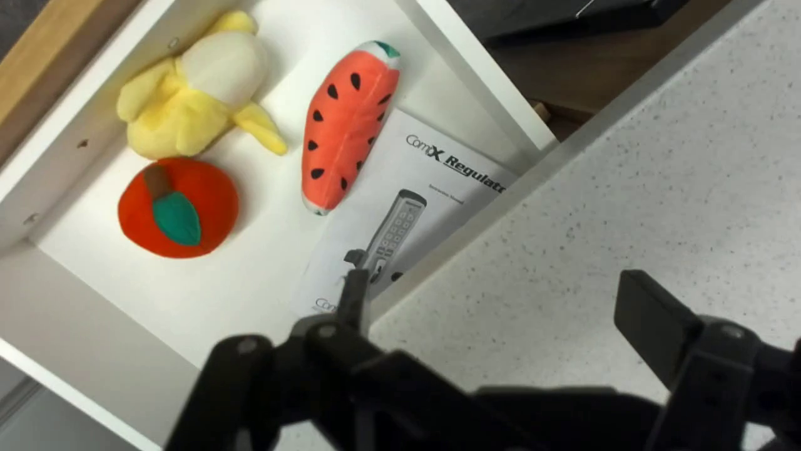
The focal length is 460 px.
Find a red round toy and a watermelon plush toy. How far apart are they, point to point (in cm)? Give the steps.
Red round toy: pixel (135, 215), depth ≈ 32.6 cm
Watermelon plush toy: pixel (350, 129), depth ≈ 33.0 cm
Gap across the image ≈ 16.4 cm
Depth gap = 33.0 - 32.6 = 0.4 cm
Total distance = sqrt(gap across the image^2 + depth gap^2) = sqrt(16.4^2 + 0.4^2) = 16.4 cm
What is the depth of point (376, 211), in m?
0.397
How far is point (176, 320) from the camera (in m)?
0.434
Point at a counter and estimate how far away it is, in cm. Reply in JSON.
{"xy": [563, 212], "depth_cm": 23.7}
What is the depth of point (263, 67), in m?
0.319
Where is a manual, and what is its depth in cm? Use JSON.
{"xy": [400, 218], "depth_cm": 39.8}
